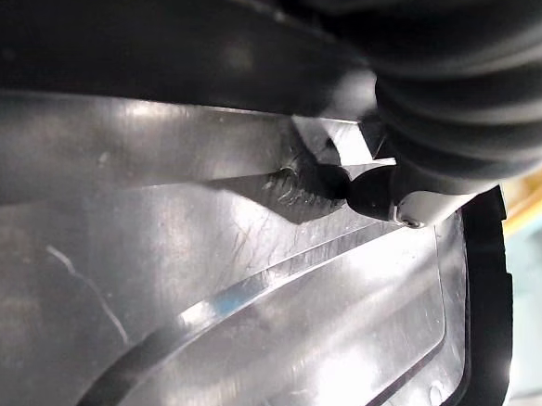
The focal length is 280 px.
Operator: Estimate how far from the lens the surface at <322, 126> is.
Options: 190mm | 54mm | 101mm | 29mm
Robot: 101mm
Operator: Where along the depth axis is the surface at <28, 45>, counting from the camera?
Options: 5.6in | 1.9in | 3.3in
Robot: 1.9in
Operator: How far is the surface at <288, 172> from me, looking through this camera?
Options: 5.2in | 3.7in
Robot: 3.7in
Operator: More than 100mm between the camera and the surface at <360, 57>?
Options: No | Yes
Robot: No
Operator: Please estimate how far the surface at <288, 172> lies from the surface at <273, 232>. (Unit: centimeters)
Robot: 2.1cm.
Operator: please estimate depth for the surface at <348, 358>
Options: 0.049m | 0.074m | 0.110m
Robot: 0.110m
